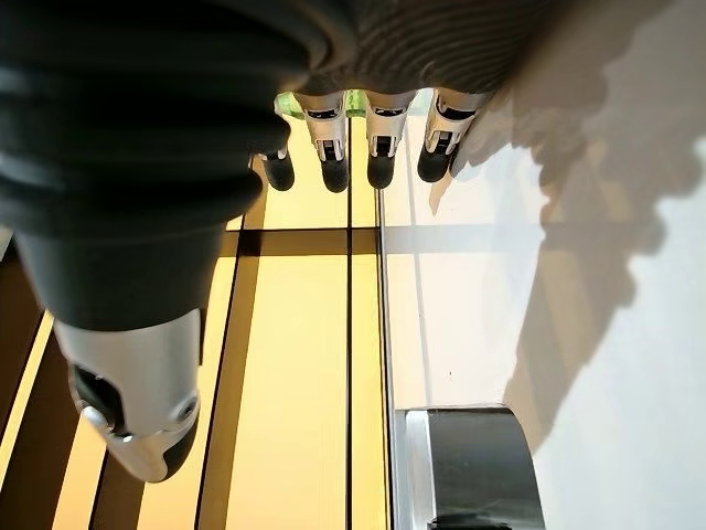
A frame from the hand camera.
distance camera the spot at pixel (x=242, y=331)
approximately 74.2 cm
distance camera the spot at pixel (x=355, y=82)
approximately 8.4 cm
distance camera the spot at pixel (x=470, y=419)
approximately 8.1 cm
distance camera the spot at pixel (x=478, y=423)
approximately 8.1 cm
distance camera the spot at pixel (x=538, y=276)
approximately 7.9 cm
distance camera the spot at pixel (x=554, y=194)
approximately 6.9 cm
